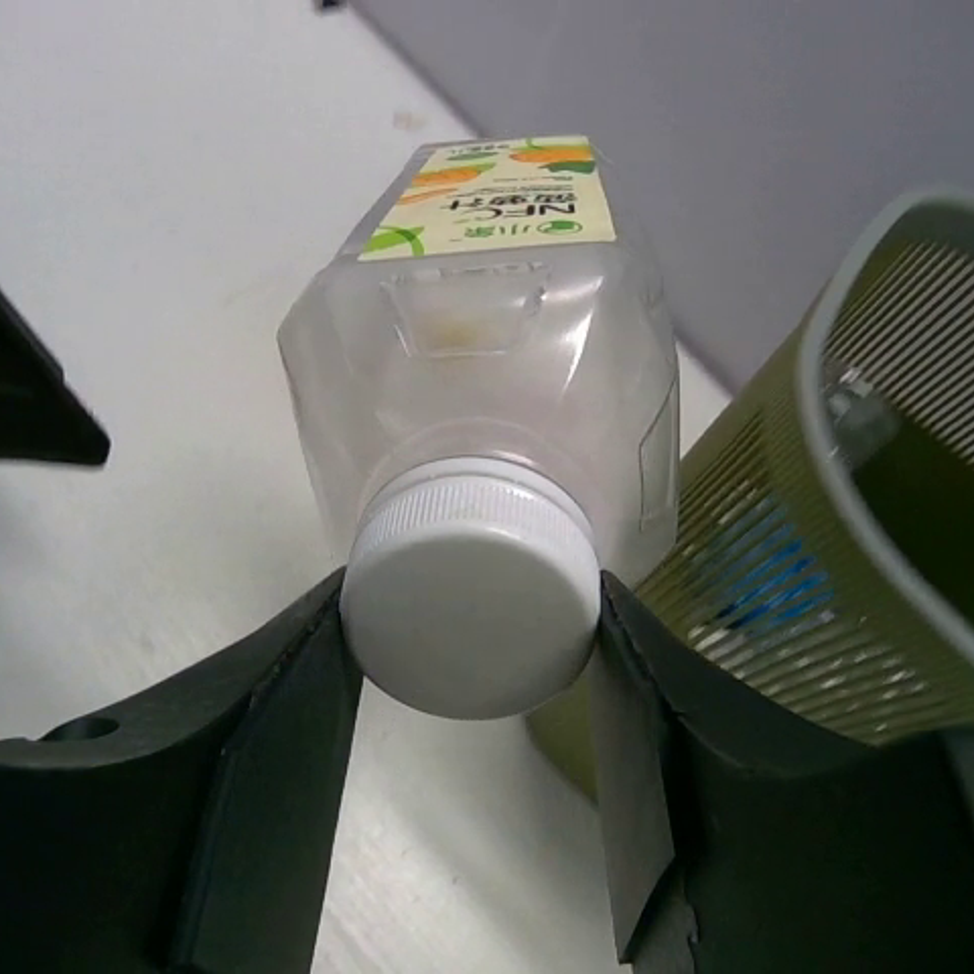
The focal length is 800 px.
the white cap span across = 37 mm
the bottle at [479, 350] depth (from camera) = 133 mm
